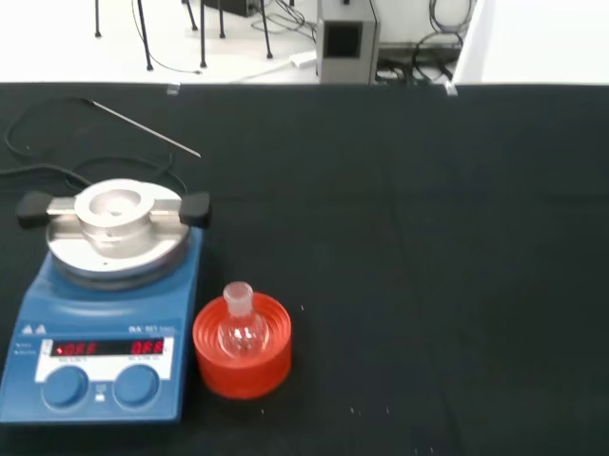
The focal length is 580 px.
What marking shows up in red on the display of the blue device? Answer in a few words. The word "OFF", shown twice
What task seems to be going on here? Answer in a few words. Setting up a chemistry lab experiment
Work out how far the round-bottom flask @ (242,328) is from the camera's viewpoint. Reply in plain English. Seen from the camera, the round-bottom flask @ (242,328) lies at a depth of 55.2 centimeters.
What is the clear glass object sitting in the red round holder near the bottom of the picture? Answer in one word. Flask
